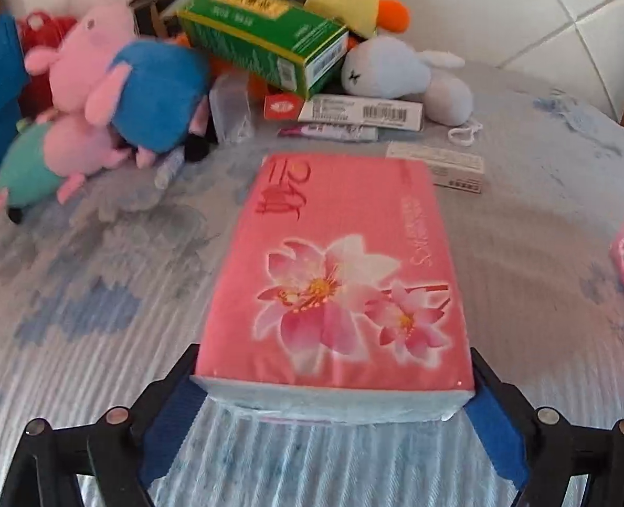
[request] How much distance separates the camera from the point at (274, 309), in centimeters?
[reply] 9.9 cm
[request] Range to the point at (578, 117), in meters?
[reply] 0.303 m
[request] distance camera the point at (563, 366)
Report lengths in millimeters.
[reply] 119 mm
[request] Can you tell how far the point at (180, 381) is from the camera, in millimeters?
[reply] 85 mm
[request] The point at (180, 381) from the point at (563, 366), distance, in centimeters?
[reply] 17.1 cm
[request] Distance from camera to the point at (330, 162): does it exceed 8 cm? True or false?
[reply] true
